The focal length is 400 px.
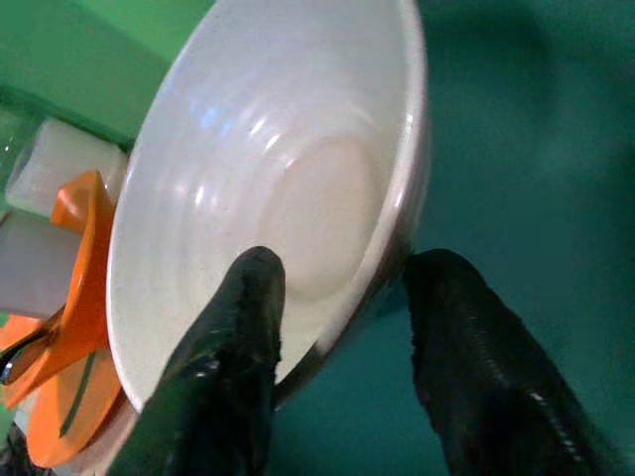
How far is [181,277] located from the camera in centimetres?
19.0

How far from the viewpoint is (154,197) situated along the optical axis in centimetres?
19.4

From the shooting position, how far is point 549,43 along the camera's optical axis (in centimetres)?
11.9

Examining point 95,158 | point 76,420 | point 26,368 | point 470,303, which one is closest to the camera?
point 470,303

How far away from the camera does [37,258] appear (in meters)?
0.289

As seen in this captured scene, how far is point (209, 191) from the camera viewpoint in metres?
0.197

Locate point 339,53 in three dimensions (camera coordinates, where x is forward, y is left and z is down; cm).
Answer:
(14.7, -0.8, -6.6)

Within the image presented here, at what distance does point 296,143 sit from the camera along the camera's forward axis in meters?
0.181

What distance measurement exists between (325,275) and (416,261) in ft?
0.220

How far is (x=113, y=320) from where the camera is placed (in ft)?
0.546

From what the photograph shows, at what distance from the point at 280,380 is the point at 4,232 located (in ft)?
0.957

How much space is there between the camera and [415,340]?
85mm

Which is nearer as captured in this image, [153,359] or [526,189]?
[526,189]

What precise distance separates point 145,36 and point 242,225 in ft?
0.580

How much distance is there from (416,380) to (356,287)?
25mm

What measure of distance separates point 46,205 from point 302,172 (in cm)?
35.3

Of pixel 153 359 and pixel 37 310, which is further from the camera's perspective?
pixel 37 310

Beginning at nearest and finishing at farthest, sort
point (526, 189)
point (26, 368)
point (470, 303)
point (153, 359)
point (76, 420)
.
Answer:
point (470, 303) → point (526, 189) → point (153, 359) → point (26, 368) → point (76, 420)

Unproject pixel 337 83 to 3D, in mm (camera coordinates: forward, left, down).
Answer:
(156, -8, -58)

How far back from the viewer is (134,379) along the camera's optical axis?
0.144 meters

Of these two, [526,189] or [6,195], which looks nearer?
[526,189]

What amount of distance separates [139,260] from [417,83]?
0.515ft

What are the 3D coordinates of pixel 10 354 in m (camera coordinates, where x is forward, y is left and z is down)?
(0.214, 0.164, 0.065)
